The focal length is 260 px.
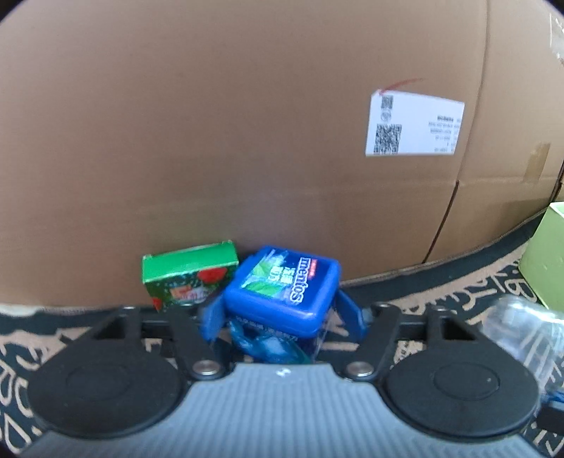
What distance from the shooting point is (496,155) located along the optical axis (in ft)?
0.574

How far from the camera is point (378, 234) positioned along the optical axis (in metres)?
0.196

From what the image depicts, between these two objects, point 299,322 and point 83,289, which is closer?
point 299,322

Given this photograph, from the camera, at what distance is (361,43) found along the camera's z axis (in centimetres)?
10.7

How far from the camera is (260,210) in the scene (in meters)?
0.160

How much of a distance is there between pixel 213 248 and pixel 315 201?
0.232ft

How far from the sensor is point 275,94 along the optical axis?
0.119 m

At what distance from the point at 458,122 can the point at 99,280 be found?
29.2 cm

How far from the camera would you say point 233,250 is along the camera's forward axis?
0.162 metres

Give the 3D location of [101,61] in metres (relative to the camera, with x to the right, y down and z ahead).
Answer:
(-0.088, -0.083, 0.084)

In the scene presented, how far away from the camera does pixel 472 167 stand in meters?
0.178

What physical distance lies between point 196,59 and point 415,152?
0.476 feet

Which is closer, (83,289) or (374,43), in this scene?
(374,43)

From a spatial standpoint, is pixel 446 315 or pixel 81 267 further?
pixel 81 267

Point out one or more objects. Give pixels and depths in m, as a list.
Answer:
- green box [188, 277]: 0.150 m
- tall cardboard wall [282, 141]: 0.136 m
- white label [412, 125]: 0.143 m

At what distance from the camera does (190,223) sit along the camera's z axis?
154mm

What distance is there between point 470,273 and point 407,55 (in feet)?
0.732

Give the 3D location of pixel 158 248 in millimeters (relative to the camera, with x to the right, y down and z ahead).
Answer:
(-82, 11, 160)
